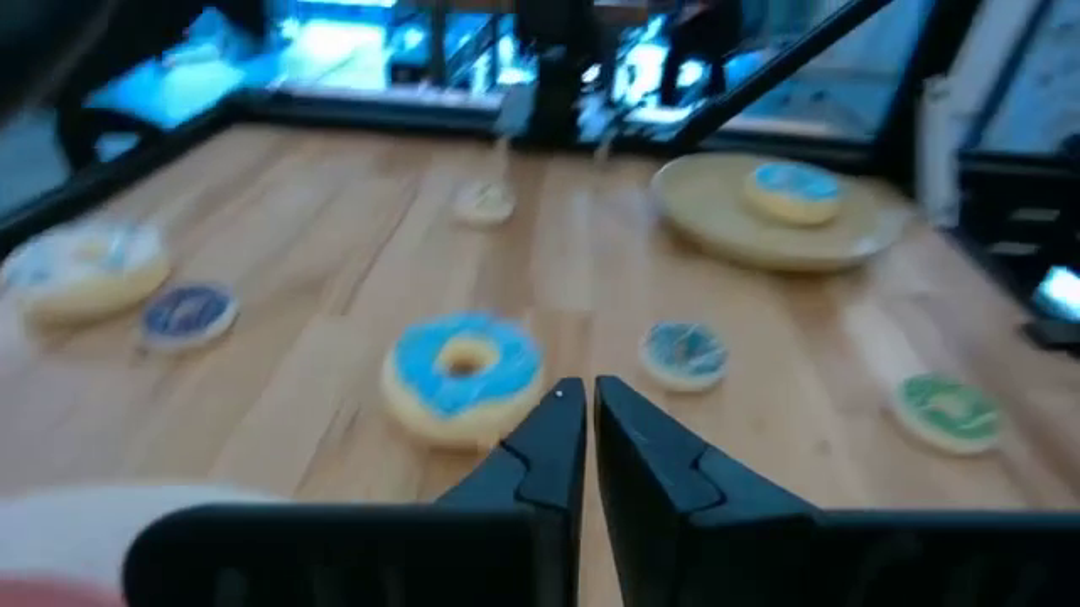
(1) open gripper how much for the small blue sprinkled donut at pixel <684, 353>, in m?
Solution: 0.049 m.
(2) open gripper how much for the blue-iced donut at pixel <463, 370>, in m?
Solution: 0.078 m.
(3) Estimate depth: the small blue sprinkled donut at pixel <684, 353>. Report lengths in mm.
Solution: 313 mm.
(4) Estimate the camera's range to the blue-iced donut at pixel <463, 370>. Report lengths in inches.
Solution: 11.3 in.
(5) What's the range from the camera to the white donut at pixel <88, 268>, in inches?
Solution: 12.7 in.
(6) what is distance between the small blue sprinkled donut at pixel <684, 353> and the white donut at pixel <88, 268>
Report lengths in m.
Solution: 0.356 m.
